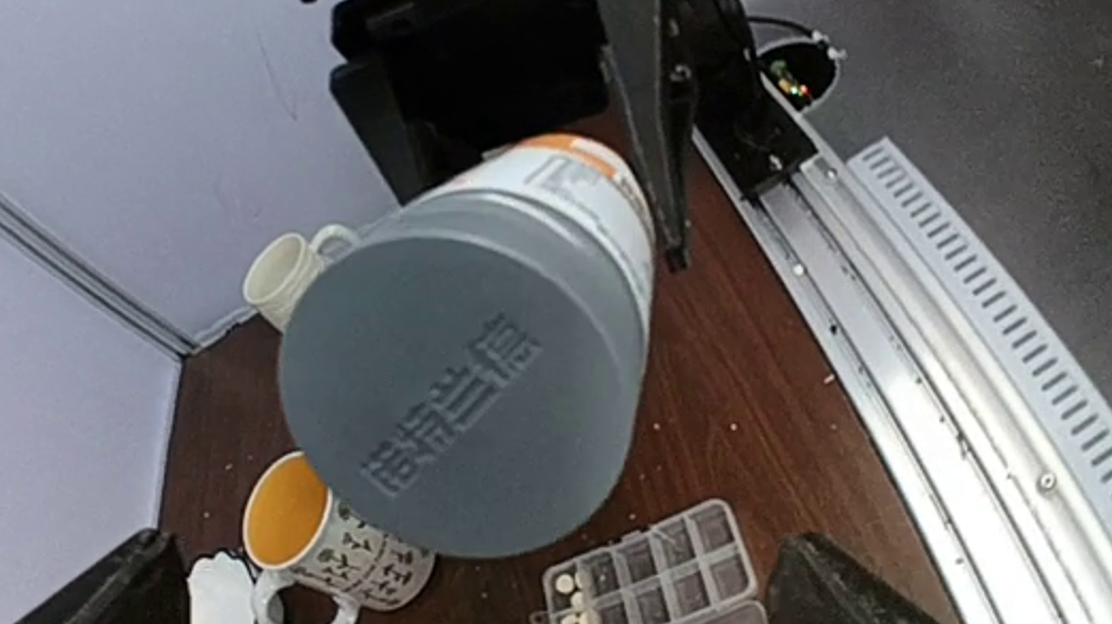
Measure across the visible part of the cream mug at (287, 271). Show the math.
Physical span ≈ 11.1 cm
Edge pixels: (258, 307), (327, 226)
Span in pixels = √((327 − 258)² + (307 − 226)²) = 106 px
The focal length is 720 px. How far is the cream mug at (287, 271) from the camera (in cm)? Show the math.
Depth = focal length × physical span ÷ span in pixels = 720 × 11.1 ÷ 106 = 75.4 cm
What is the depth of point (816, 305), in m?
0.442
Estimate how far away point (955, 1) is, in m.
0.505
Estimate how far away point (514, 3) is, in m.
0.193
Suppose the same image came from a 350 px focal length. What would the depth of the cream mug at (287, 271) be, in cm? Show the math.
Depth = focal length × physical span ÷ span in pixels = 350 × 11.1 ÷ 106 = 36.7 cm
